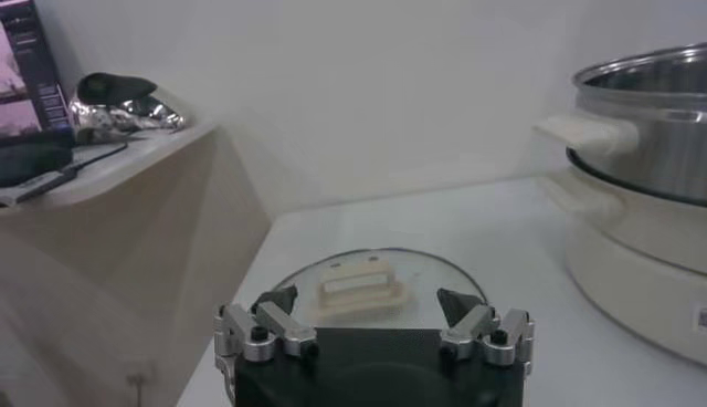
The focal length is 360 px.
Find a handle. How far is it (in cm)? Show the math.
Location: (594, 135)
Edge pixels: (540, 122), (637, 143)
Span in pixels = √((637 − 540)² + (143 − 122)²) = 99 px
Actual span ≈ 7.7 cm
Distance from the camera = focal length × actual span / span in pixels = 360 × 7.7 / 99 = 28.0 cm
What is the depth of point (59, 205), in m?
0.373
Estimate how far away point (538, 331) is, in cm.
35.9
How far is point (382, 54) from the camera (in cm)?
60.8
